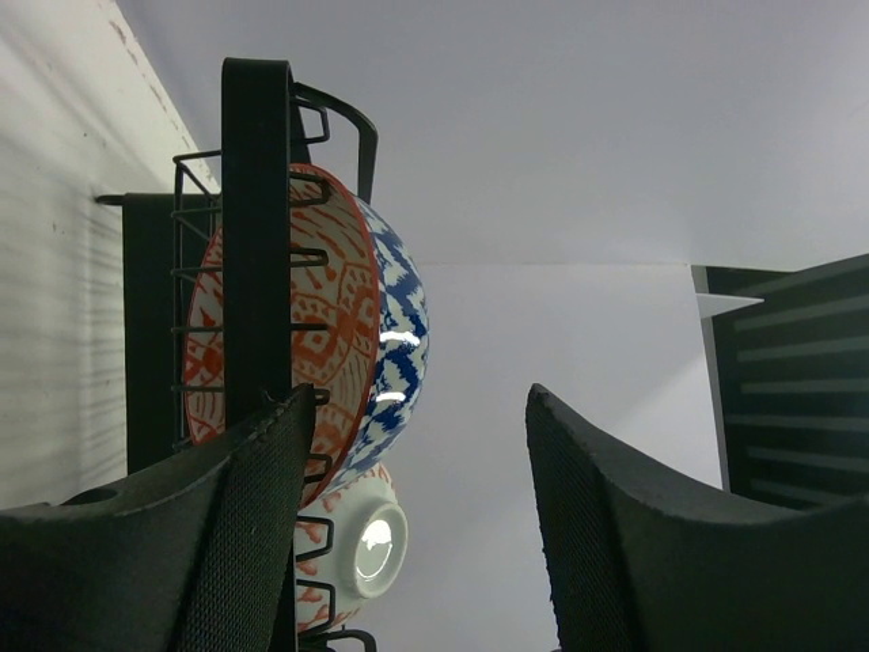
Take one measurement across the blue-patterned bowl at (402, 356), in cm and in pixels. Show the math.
Real span: about 7.3 cm
Edge pixels: (373, 466), (396, 234)
Apparent span = sqrt((396 - 373)^2 + (466 - 234)^2) = 233 px
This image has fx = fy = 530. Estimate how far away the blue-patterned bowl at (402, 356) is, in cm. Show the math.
Distance from the camera = focal length * real span / apparent span = 530 * 7.3 / 233 = 16.6 cm
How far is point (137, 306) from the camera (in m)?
0.292
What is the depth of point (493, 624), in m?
1.031
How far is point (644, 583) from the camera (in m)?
0.061
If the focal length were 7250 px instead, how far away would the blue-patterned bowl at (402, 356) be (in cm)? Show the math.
Distance from the camera = focal length * real span / apparent span = 7250 * 7.3 / 233 = 227.1 cm
